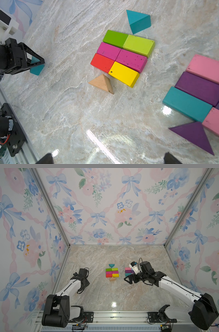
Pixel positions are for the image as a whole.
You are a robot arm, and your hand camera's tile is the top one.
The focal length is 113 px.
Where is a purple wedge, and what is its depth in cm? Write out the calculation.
Location: (195, 135)
Edge pixels: (190, 142), (201, 124)
Size in pixels = √((201 - 190)² + (142 - 124)²) = 21 px
Real size ≈ 2.8 cm
Distance from the camera = focal length · real size / size in pixels = 113 · 2.8 / 21 = 15.1 cm
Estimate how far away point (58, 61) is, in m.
0.359
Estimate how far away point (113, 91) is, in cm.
25.4
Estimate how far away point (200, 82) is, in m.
0.178
